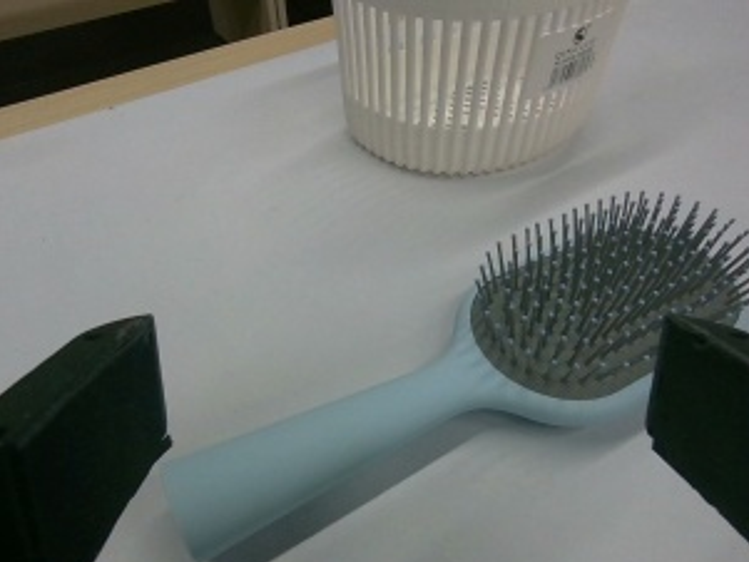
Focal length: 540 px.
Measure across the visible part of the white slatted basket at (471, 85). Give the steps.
Real span ≈ 12.8 cm
Opposite edges: (342, 88), (595, 88)
Apparent span = 595 - 342 = 253 px
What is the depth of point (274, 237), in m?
0.269
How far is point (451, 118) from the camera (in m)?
0.254
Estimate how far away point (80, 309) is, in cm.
23.8
